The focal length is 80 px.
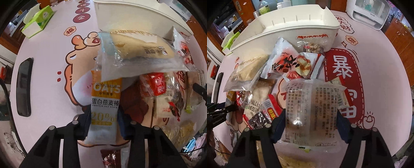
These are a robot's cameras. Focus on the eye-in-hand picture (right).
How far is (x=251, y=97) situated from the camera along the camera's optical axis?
0.421 ft

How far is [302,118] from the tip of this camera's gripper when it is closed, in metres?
0.04

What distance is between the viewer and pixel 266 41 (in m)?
0.14

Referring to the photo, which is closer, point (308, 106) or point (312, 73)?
point (308, 106)

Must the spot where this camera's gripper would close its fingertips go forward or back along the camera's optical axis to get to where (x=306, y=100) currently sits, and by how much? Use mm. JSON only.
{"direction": "back", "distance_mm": 30}

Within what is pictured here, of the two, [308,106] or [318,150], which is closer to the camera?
[308,106]

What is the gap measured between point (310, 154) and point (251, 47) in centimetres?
28.8

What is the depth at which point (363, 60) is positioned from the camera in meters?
0.19

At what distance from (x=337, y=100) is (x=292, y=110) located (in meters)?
0.06

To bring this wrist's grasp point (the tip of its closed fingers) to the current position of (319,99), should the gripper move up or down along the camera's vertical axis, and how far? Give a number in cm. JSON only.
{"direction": "up", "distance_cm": 2.3}

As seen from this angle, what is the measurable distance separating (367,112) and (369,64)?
144mm

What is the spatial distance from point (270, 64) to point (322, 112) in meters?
0.13

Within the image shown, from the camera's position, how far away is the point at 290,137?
9.1 cm

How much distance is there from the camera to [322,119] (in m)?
0.09

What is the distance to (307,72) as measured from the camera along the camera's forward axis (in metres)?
0.14

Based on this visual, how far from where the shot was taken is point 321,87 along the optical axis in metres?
0.10

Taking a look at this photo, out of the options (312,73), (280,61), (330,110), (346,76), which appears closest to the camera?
(330,110)

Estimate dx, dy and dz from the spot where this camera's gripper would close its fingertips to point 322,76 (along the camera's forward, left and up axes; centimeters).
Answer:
(4.3, -2.4, 6.5)

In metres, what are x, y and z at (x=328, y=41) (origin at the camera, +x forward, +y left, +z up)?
(0.143, -0.037, 0.102)

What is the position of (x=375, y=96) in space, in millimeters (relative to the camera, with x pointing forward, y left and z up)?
(155, -168, -19)

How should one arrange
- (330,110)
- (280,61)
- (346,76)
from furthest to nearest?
(346,76) → (280,61) → (330,110)

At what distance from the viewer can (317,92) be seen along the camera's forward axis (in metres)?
0.10

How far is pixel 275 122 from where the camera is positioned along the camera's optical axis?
0.08 metres

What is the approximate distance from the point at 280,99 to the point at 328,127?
0.11m

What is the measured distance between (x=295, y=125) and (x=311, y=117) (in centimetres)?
2.5

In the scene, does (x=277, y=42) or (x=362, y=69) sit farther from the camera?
(x=362, y=69)

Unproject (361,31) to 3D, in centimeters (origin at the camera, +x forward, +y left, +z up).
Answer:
(24.1, -24.2, 27.1)
